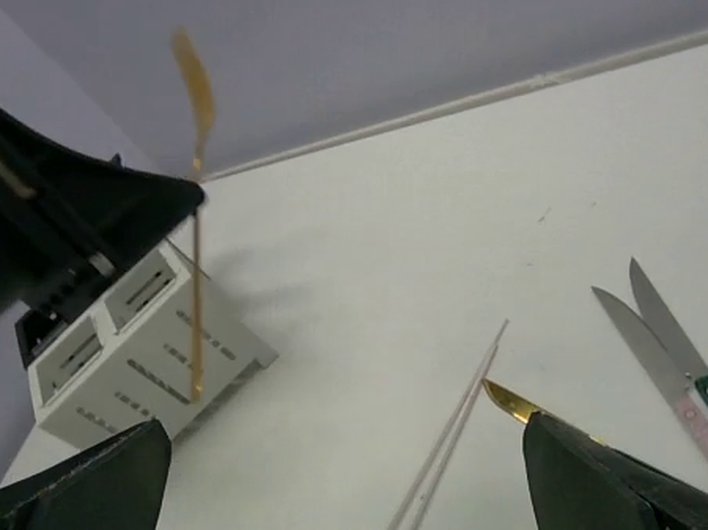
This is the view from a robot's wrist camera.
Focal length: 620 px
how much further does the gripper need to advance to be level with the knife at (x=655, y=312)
0.218 m
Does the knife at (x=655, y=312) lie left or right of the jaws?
right
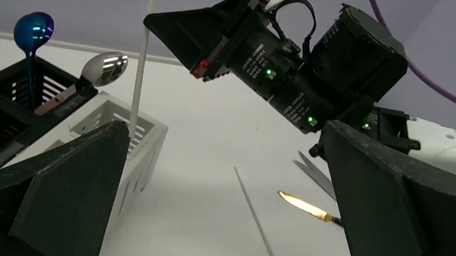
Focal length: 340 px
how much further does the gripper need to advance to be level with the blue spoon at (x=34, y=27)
0.262 m
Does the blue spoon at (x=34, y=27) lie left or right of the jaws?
left
